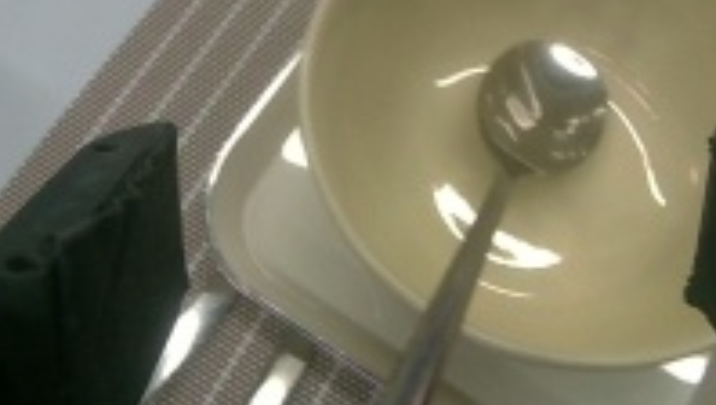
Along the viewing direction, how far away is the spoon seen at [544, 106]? The spoon seen at [544, 106] sits about 21.1 cm away.
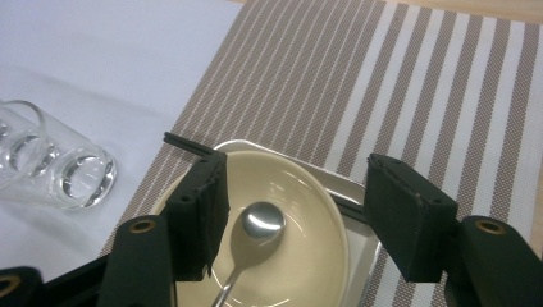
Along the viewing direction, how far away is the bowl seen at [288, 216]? The bowl seen at [288, 216] sits about 20.9 cm away.
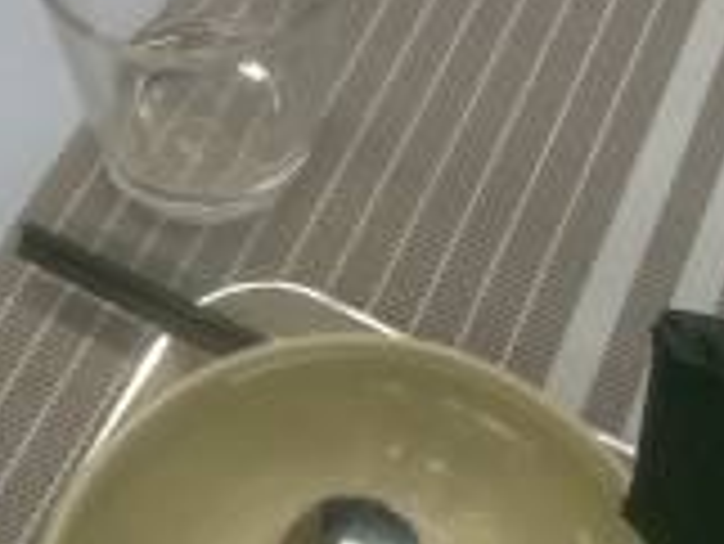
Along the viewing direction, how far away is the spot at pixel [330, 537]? The spot at pixel [330, 537] sits about 21.8 cm away.
